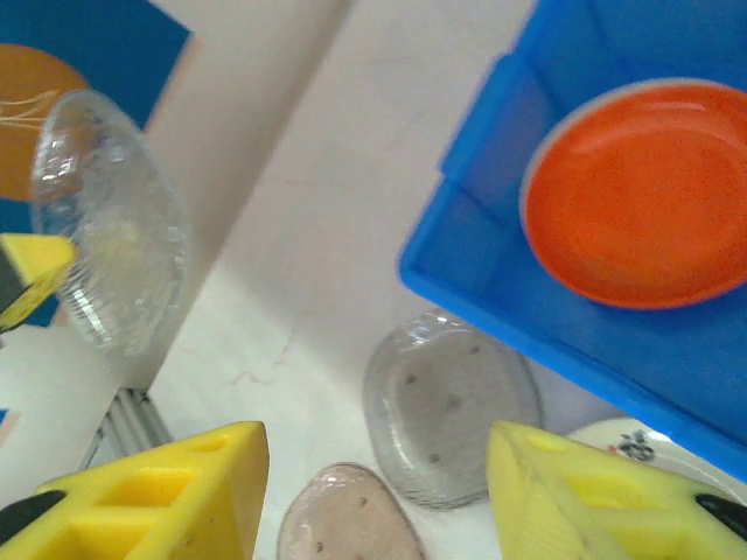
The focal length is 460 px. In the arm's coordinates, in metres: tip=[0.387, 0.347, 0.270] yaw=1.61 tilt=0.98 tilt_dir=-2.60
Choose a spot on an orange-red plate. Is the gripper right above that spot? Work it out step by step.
Orange-red plate: at (634, 189)
Going straight down, the gripper lands at: (610, 445)
Gap right in the picture ≈ 0.043 m
Gap up in the picture ≈ 0.159 m
Picture right, in the arm's axes = (cos(yaw), sin(yaw)) = (cos(1.61), sin(1.61)) = (-0.039, 0.999)
Picture up, in the arm's axes = (-sin(yaw), cos(yaw)) = (-0.999, -0.039)
Move = gap right × picture right + gap up × picture up = 0.043 × (-0.039, 0.999) + 0.159 × (-0.999, -0.039) = (-0.161, 0.037) m
Target = tip + move = (0.387, 0.347) + (-0.161, 0.037) = (0.226, 0.384) m
Length of the move = √((-0.161)² + 0.037²) = 0.165 m
Lined up (within 0.02 m)? 0.165 ≥ 0.02, so no
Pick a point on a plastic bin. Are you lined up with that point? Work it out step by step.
Plastic bin: at (670, 366)
Going straight down, the gripper lands at: (610, 445)
Gap right in the picture ≈ 0.042 m
Gap up in the picture ≈ 0.044 m
Picture right, in the arm's axes = (cos(yaw), sin(yaw)) = (cos(1.61), sin(1.61)) = (-0.039, 0.999)
Picture up, in the arm's axes = (-sin(yaw), cos(yaw)) = (-0.999, -0.039)
Move = gap right × picture right + gap up × picture up = 0.042 × (-0.039, 0.999) + 0.044 × (-0.999, -0.039) = (-0.046, 0.040) m
Target = tip + move = (0.387, 0.347) + (-0.046, 0.040) = (0.341, 0.387) m
Length of the move = √((-0.046)² + 0.040²) = 0.061 m
Lined up (within 0.02 m)? 0.061 ≥ 0.02, so no
